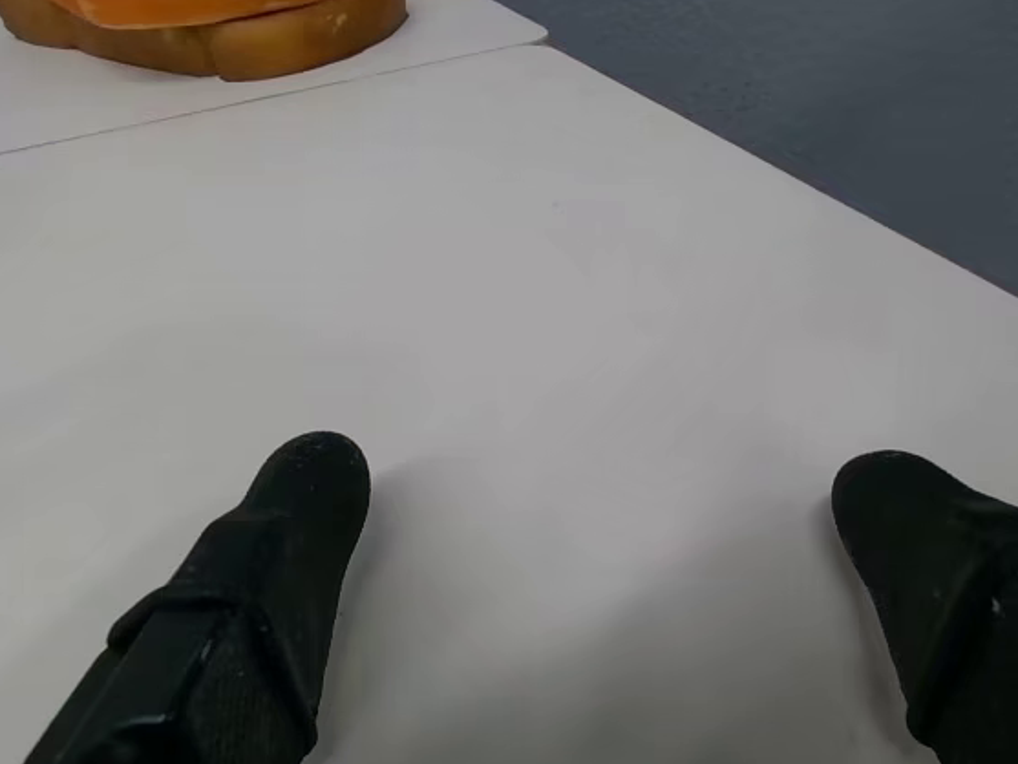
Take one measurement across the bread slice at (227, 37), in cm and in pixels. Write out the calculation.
Actual span: about 14.7 cm
Opposite edges: (19, 37), (386, 37)
Span in the image = 386 - 19 = 367 px
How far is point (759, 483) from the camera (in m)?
0.114
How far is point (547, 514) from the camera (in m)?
0.111
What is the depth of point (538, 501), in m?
0.113
